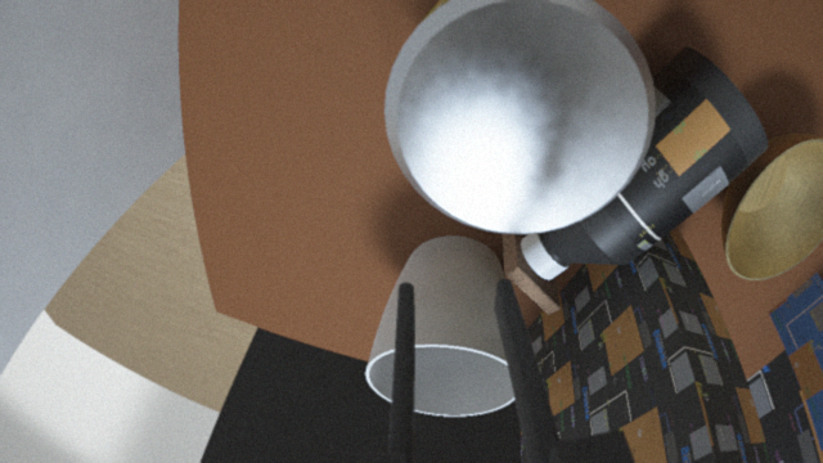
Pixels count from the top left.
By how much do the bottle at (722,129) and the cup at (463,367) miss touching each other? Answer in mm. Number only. 27
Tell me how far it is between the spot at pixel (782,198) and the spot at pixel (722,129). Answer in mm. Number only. 151
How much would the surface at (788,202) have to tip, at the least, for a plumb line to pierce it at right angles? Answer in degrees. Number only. 49
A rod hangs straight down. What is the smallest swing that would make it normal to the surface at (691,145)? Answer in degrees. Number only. 30
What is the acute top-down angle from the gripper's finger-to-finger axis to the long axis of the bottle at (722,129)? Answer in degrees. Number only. 53
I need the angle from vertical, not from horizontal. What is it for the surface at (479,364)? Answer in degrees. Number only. 5
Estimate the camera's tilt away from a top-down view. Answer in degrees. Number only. 41
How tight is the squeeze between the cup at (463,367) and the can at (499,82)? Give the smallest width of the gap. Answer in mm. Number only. 83
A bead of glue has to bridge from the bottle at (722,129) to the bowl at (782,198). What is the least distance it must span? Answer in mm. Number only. 11
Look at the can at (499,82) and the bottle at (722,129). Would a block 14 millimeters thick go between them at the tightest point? Yes.
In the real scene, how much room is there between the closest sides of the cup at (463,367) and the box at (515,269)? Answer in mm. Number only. 8
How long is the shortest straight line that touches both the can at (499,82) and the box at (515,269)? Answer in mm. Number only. 81
